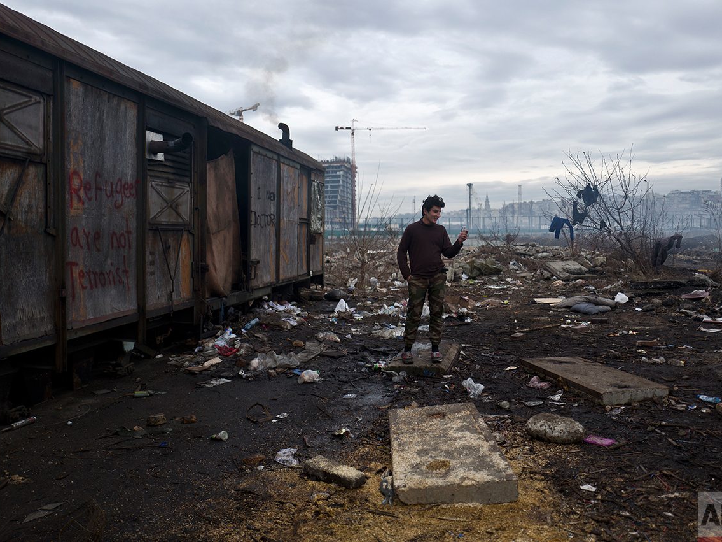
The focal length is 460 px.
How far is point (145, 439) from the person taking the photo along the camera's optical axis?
3.42m

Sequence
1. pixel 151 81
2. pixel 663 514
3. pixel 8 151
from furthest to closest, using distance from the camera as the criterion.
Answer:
pixel 151 81, pixel 8 151, pixel 663 514

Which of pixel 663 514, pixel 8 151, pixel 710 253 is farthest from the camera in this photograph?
pixel 710 253

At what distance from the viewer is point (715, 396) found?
12.5 ft

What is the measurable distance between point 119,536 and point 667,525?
2.60 meters

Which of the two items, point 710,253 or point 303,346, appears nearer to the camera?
point 303,346

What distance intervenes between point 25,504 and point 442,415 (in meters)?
2.57

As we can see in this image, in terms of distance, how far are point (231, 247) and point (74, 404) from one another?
3239 mm

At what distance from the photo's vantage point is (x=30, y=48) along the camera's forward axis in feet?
11.7

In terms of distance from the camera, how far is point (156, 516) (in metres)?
2.43

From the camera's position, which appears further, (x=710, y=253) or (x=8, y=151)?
(x=710, y=253)

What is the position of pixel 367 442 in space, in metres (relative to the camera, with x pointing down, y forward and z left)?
(1.24, 3.36, -0.05)

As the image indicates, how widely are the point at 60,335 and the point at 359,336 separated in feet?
12.7

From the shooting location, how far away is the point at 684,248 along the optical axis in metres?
28.0

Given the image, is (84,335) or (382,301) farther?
(382,301)

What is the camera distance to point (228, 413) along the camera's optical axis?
400cm

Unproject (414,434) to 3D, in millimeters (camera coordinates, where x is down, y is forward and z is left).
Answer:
(1118, 3167, -367)

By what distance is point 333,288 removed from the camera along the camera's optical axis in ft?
38.3

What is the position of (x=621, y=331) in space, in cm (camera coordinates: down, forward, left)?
(89, 672, -385)

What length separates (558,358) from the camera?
5118 millimetres

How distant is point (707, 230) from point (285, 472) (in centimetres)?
9231

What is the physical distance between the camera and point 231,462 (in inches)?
122

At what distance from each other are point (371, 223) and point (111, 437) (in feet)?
32.1
